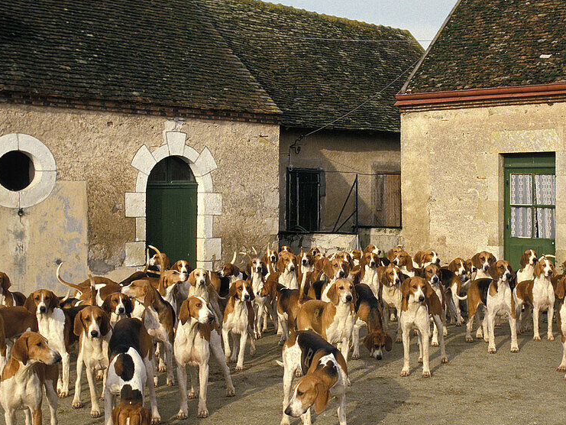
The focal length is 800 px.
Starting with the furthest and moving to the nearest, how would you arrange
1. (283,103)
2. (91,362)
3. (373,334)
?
1. (283,103)
2. (373,334)
3. (91,362)

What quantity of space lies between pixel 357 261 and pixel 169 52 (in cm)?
526

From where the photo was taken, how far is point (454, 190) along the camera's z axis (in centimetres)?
1390

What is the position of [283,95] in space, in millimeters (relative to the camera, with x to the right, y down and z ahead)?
(4, -2568, 17753)

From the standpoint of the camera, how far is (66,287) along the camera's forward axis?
12485mm

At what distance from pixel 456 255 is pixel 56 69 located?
728cm

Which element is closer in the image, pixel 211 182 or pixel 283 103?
pixel 211 182

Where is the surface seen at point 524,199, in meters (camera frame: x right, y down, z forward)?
(4.08, -0.21, 13.38)

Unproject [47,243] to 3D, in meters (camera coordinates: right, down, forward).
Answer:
(-3.49, 0.46, 12.16)

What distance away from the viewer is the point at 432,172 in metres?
14.1

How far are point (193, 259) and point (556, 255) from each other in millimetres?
6142

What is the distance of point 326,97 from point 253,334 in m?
9.17

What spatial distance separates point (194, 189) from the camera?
45.9 ft

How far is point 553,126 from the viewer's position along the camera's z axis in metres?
12.8

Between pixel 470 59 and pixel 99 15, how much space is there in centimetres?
656

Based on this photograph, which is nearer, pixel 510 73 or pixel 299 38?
pixel 510 73

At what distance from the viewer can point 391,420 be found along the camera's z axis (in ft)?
23.3

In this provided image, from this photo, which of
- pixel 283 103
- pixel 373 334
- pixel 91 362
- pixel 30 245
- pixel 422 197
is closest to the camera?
pixel 91 362

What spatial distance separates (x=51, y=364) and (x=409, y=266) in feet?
21.2

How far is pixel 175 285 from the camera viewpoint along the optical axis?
30.9 feet

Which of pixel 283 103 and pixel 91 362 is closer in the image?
pixel 91 362

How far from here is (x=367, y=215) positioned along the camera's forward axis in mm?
18883

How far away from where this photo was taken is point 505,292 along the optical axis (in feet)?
32.7
